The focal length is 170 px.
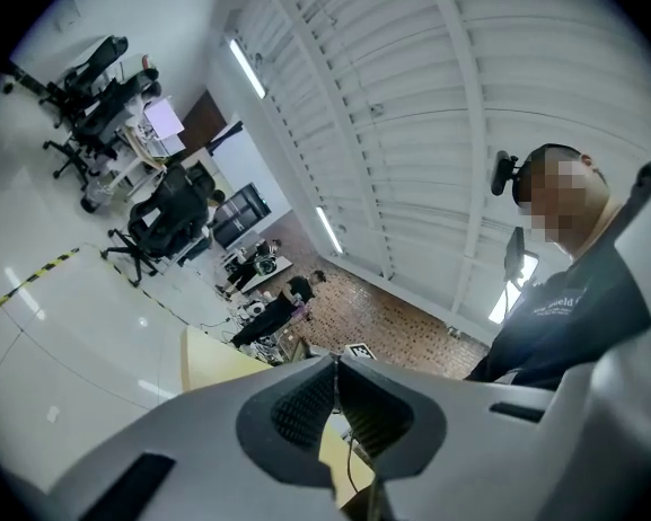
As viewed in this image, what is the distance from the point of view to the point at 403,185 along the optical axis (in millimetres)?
2032

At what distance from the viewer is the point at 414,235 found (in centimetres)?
246.2

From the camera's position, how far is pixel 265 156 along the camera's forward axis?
3.497 metres

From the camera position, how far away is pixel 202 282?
269.7 cm

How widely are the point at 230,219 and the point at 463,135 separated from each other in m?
9.223

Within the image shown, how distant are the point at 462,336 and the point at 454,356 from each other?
375 mm

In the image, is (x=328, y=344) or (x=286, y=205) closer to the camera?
(x=328, y=344)

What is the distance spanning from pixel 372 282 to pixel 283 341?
2.416 meters

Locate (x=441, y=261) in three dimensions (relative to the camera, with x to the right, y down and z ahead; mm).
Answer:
(1805, -8, 2337)

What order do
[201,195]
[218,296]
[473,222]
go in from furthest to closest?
[218,296]
[473,222]
[201,195]

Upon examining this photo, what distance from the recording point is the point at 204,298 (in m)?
2.331

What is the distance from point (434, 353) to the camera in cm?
216.7

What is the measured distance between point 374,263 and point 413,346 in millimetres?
2143

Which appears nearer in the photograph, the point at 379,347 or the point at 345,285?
the point at 379,347

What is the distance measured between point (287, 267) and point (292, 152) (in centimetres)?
346.1

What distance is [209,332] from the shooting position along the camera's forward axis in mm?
1747

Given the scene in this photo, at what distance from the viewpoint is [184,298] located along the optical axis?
179.2 centimetres

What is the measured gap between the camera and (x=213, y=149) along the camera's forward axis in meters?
5.489

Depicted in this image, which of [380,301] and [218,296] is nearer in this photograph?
[218,296]

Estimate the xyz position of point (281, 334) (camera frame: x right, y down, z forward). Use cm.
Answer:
(-103.7, 171.1, 371.9)

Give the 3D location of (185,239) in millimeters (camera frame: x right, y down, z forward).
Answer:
(-1503, -240, 1567)

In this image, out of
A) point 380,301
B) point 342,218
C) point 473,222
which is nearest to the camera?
point 473,222

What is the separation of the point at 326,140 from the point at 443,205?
2013 millimetres
